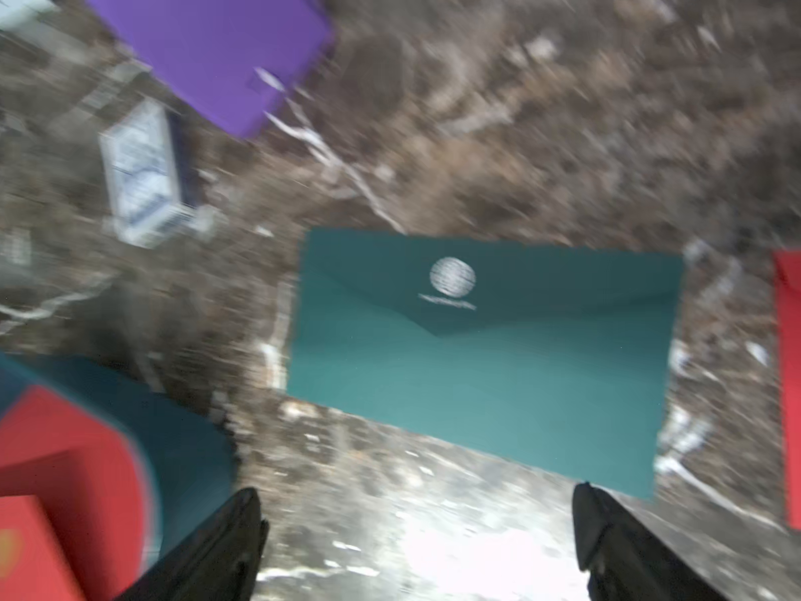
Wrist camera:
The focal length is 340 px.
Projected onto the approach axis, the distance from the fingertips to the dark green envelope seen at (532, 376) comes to 9 cm.
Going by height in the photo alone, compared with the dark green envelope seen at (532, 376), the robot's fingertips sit lower.
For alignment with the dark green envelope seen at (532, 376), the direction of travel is right.
